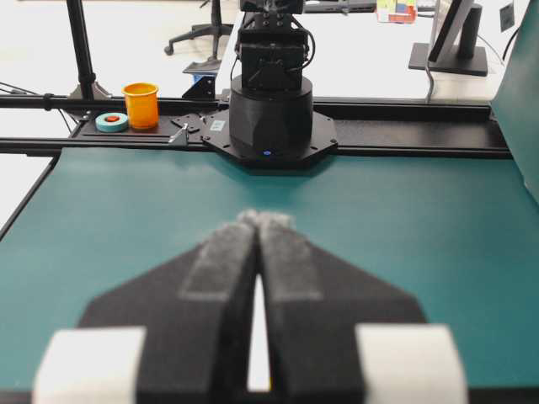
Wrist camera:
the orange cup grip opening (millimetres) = 51
